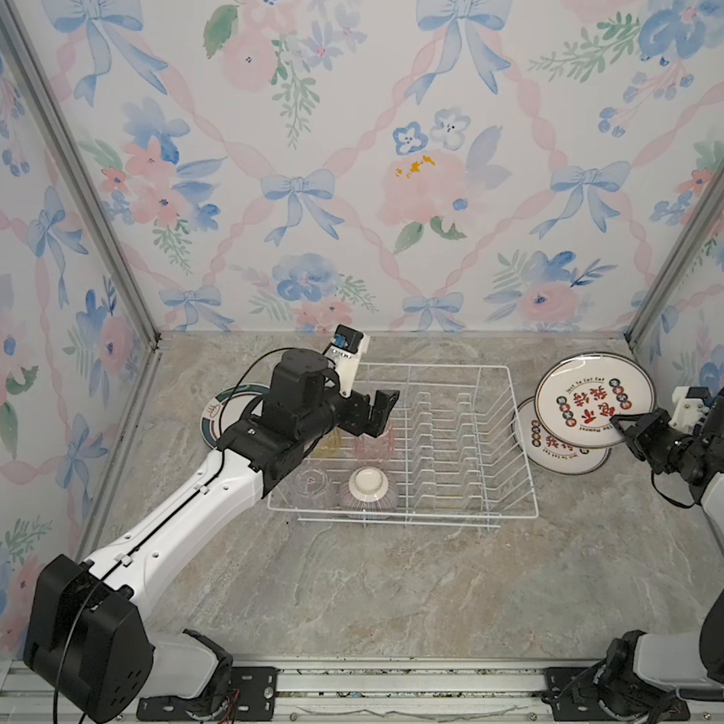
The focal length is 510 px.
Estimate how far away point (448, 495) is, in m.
0.97
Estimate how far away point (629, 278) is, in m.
1.14
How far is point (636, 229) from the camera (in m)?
1.05
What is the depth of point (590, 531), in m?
0.92
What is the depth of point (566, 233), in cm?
105.1
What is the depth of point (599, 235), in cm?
105.6
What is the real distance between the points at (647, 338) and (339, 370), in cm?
90.9
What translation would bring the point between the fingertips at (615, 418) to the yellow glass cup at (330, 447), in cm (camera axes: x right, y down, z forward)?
-50.3, 6.1, 9.7
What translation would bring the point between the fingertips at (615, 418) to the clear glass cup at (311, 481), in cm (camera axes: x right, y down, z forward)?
-52.8, 10.6, -2.0
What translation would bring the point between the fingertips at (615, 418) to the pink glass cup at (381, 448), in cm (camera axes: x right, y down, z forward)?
-40.5, 5.7, 5.8
